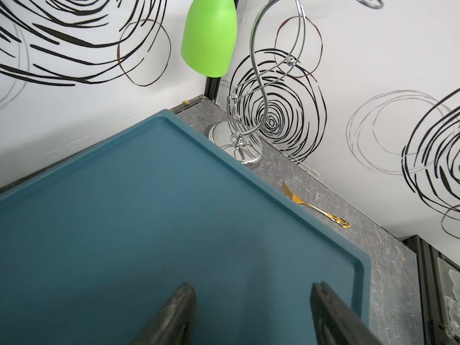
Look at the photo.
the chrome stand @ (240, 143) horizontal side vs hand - Left.
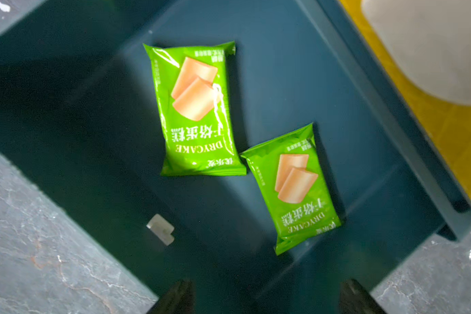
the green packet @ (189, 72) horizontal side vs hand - Left.
